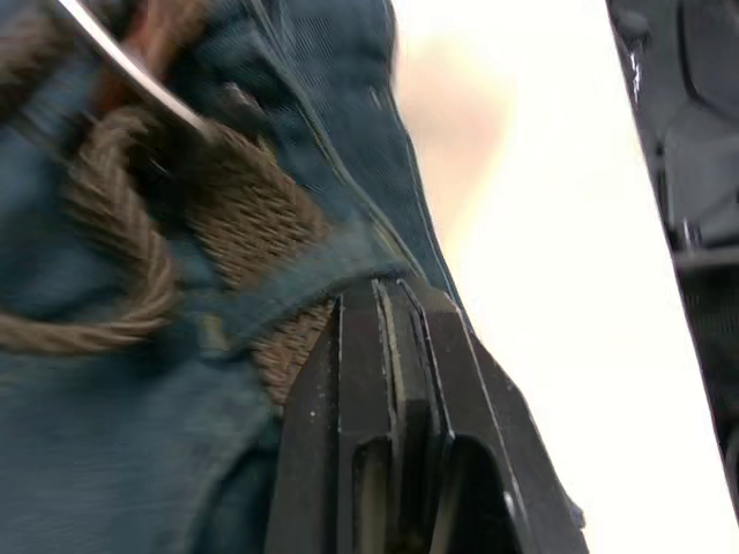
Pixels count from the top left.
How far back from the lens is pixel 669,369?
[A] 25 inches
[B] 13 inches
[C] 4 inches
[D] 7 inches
[D] 7 inches
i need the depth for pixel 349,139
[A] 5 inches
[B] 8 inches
[A] 5 inches
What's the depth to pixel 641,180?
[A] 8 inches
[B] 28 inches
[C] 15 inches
[A] 8 inches
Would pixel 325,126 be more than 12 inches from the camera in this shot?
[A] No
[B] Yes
[A] No
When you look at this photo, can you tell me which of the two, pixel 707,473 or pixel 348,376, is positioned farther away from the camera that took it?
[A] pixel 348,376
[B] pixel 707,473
[B] pixel 707,473
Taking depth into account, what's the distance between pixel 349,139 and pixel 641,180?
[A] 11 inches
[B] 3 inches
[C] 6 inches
[C] 6 inches
